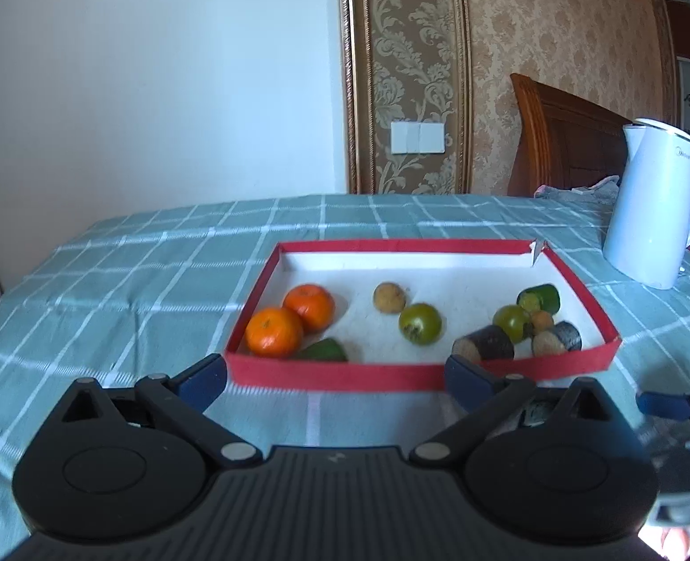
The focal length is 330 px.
- Depth reading at the spot at pixel 551,78?
[A] 51.2 centimetres [B] 94.6 centimetres [C] 27.7 centimetres
- B
- In this picture, how far from the camera is the spot at pixel 385,420?
[A] 20.3 centimetres [B] 10.1 centimetres
- A
- What's the camera's distance to the green tomato at 419,322?
[A] 44.6 centimetres [B] 24.9 centimetres [C] 79.9 centimetres
- B
- How far away from the viewer does the spot at pixel 365,136 sit?
[A] 80.0 centimetres [B] 154.7 centimetres
- A
- How far off is the spot at pixel 266,397 from whoever took this picture?
[A] 22.0 centimetres [B] 8.8 centimetres [C] 13.9 centimetres [D] 34.6 centimetres
- A
- How far does the spot at pixel 274,108 lie from the point of view of this shot?
[A] 751.7 centimetres [B] 165.9 centimetres [C] 353.1 centimetres [D] 77.9 centimetres
- D
